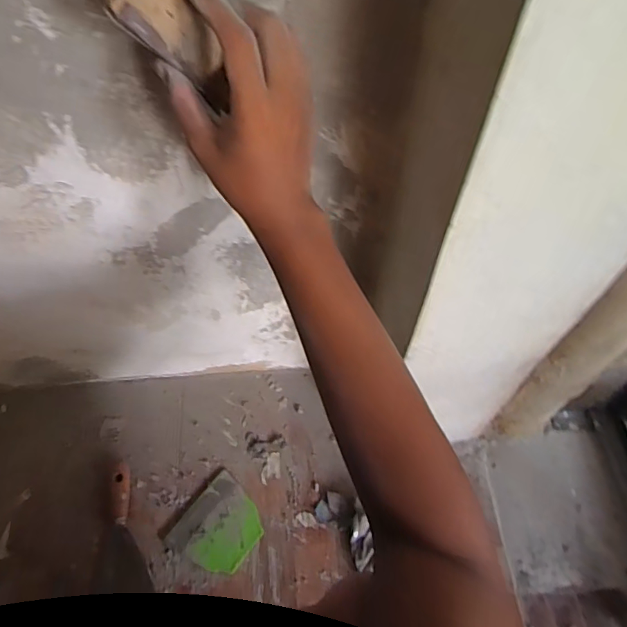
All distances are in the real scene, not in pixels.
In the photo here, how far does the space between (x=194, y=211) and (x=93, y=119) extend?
129 millimetres

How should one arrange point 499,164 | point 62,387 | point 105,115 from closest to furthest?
point 499,164, point 105,115, point 62,387

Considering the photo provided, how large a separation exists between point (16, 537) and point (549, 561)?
2.551ft

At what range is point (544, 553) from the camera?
2.446 feet

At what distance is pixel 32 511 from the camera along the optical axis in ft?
2.42

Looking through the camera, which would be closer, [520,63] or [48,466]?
[520,63]

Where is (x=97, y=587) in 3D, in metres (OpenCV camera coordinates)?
(-0.295, 0.375, 0.682)

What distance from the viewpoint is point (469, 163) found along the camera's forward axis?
30.2cm

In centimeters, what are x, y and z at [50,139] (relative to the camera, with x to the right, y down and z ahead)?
(-22.8, -15.0, 43.2)

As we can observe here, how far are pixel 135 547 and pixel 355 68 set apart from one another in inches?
26.66

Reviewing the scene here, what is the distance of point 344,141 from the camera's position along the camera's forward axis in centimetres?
45.8

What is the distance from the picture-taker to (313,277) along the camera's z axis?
13.63 inches

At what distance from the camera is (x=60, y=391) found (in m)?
0.83

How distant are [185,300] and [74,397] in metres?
0.33

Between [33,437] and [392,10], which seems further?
[33,437]

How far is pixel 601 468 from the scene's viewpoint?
0.81m

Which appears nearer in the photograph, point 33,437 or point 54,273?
point 54,273

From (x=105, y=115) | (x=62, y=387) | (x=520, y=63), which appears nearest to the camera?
(x=520, y=63)

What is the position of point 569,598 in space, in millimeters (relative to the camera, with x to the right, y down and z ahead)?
(365, 406, 712)

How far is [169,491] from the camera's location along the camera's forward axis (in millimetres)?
758

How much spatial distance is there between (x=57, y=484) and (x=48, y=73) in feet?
2.00

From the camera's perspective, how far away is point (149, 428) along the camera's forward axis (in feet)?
2.63

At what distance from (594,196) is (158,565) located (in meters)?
0.70
